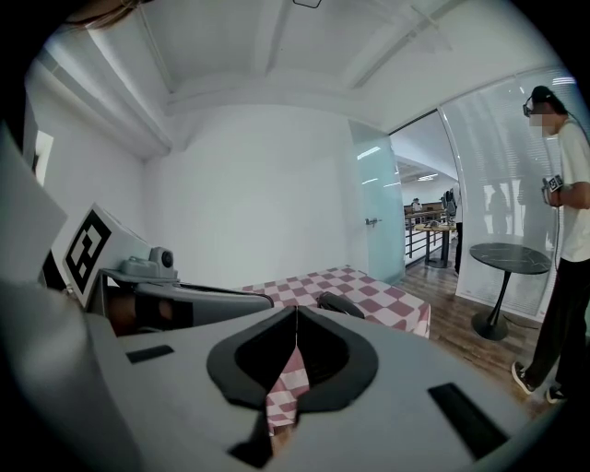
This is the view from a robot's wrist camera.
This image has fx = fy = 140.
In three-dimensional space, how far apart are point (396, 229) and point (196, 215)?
Approx. 2.52 m

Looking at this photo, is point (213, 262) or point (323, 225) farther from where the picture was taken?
Point (323, 225)

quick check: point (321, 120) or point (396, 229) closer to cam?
Point (321, 120)

